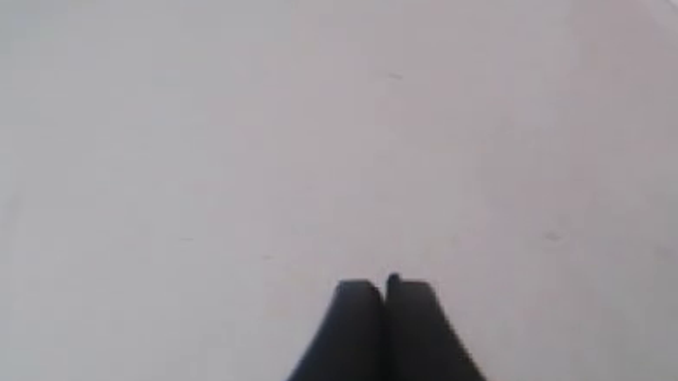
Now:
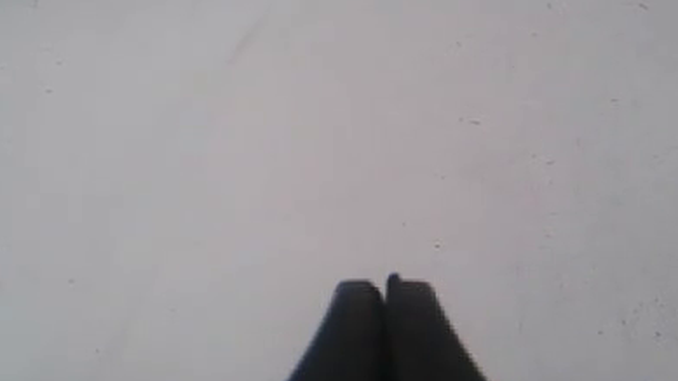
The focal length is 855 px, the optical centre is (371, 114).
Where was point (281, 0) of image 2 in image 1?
[59, 155]
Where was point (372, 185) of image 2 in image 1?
[188, 374]
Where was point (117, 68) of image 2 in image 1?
out of view
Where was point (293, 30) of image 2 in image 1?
[78, 192]
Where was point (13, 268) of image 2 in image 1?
out of view
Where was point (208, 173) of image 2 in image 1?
out of view
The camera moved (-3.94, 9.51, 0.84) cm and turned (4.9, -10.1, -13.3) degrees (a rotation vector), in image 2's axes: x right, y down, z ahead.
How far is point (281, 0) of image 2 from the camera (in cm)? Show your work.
In image 1: (59, 155)
Lens distortion: small
Without the rotation = (59, 155) rotated by (-4.9, 10.1, 13.3) degrees = (210, 172)
Parallax in y = 172 - 0 = 172 px
Pixels from centre = 172 - 114 = 58 px
Depth = (focal length × move down - pixels from centre × move ahead) / parallax = (855 × 9.51 - 58 × 0.84) / 172 = (8131.05 - 48.72) / 172 = 8082.33 / 172 = 47.0 cm
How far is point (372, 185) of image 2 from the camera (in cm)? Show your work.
In image 1: (188, 374)
Lens distortion: small
Without the rotation = (188, 374) rotated by (-4.9, 10.1, 13.3) degrees = (274, 415)
Parallax in y = 415 - 185 = 230 px
Pixels from centre = 415 - 114 = 301 px
Depth = (focal length × move down - pixels from centre × move ahead) / parallax = (855 × 9.51 - 301 × 0.84) / 230 = (8131.05 - 252.84) / 230 = 7878.21 / 230 = 34.3 cm
